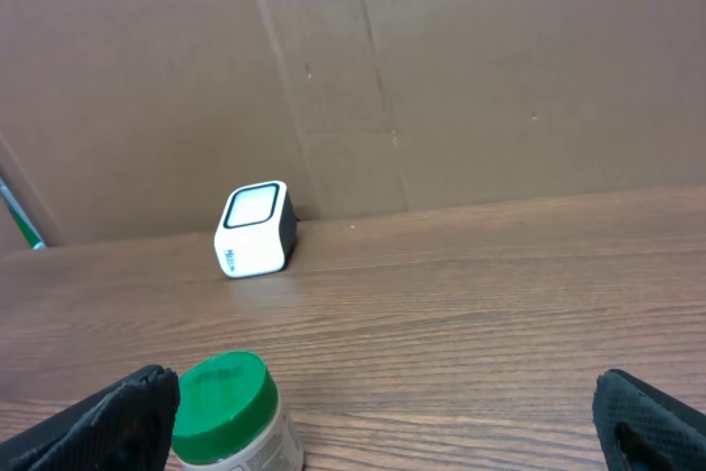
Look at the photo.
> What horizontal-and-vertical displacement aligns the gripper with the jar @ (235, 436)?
left 9 centimeters / down 13 centimeters
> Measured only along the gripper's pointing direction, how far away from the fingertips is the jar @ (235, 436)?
9 centimeters
